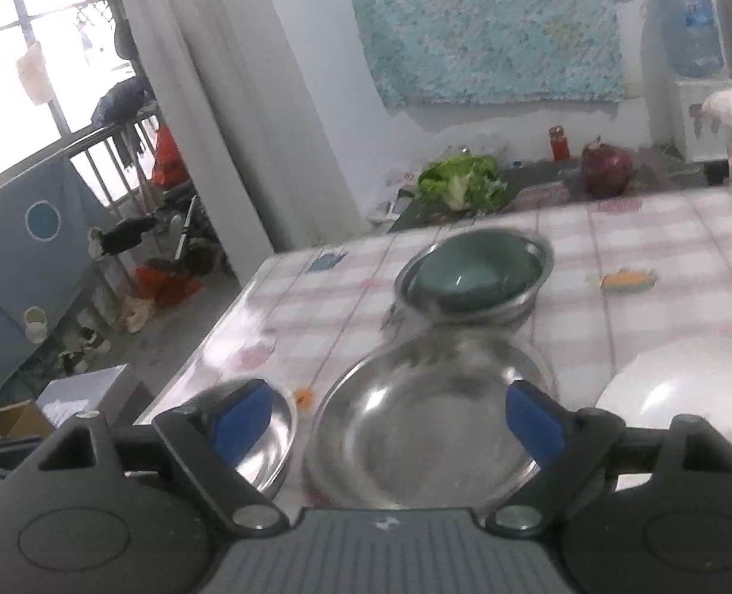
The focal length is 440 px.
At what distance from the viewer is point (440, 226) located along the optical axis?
66.0 centimetres

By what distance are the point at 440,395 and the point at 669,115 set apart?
200.4cm

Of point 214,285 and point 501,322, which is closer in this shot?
point 501,322

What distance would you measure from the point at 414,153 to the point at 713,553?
7.824 feet

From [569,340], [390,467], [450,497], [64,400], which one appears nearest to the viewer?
[450,497]

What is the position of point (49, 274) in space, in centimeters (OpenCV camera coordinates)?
(-171.4, -10.7, 195.8)

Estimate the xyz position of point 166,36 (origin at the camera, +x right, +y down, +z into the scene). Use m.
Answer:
(-0.800, -1.011, 1.398)

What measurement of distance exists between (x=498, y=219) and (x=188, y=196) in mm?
1956

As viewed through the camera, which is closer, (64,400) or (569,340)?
(569,340)

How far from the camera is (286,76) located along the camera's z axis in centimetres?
167.6

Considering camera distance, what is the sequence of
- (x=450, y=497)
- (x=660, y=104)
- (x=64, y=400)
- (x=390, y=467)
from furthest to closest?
(x=660, y=104) → (x=64, y=400) → (x=390, y=467) → (x=450, y=497)

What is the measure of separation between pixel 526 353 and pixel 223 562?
1.035ft

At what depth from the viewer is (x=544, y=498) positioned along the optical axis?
0.197 ft

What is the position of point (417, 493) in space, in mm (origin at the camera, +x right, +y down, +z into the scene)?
(36, 144, 300)

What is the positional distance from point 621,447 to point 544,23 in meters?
2.115

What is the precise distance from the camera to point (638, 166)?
692 millimetres

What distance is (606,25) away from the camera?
4.834 ft

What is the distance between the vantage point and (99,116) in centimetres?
200.4

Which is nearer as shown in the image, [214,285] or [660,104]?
[660,104]

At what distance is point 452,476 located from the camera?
30.2 cm

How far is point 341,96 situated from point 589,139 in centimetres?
119.7

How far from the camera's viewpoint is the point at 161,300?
222.6 centimetres

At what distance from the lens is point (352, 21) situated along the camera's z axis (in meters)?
1.965
